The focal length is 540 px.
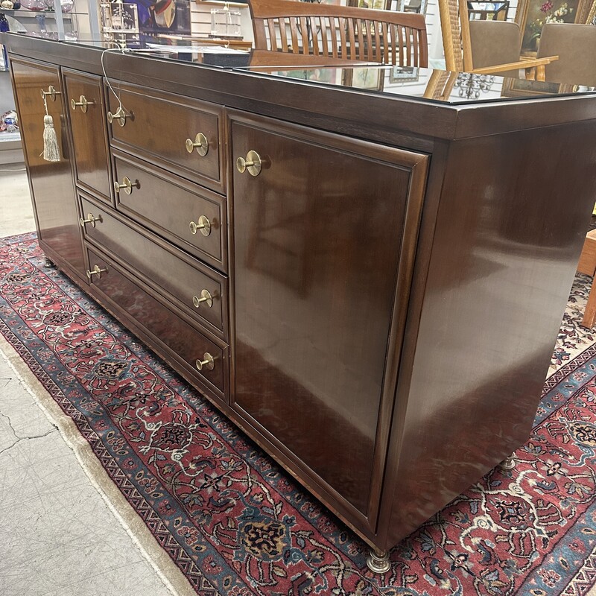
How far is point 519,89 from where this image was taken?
0.96 m

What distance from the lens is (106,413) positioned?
1549 millimetres

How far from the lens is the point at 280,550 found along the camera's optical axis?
115 centimetres

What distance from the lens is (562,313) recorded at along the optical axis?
124 centimetres

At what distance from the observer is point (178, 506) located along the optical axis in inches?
49.1

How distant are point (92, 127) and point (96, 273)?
20.5 inches

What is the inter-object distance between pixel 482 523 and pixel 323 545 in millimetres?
371

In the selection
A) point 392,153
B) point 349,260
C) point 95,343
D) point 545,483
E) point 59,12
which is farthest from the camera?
point 59,12

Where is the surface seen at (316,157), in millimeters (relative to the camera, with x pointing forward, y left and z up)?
(940, -31, 242)

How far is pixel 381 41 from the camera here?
6.00 feet

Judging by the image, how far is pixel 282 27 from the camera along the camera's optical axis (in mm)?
1639

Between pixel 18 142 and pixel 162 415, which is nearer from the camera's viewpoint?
pixel 162 415

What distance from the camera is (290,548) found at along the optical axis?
1.15m

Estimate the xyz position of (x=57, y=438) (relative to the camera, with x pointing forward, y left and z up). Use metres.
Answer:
(1.45, 0.64, -0.37)

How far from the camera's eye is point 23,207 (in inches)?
128

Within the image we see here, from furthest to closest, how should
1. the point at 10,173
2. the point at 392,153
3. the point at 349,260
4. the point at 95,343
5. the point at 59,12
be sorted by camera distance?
the point at 10,173 → the point at 59,12 → the point at 95,343 → the point at 349,260 → the point at 392,153

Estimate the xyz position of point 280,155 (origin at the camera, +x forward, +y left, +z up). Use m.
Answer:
(1.01, 0.03, 0.27)

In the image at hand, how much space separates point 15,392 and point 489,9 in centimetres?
673

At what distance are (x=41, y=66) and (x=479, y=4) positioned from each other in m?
6.07

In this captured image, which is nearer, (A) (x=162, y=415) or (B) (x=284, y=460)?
(B) (x=284, y=460)

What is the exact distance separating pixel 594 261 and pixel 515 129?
1747 mm

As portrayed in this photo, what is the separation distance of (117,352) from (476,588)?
4.27 ft

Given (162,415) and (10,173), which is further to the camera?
(10,173)
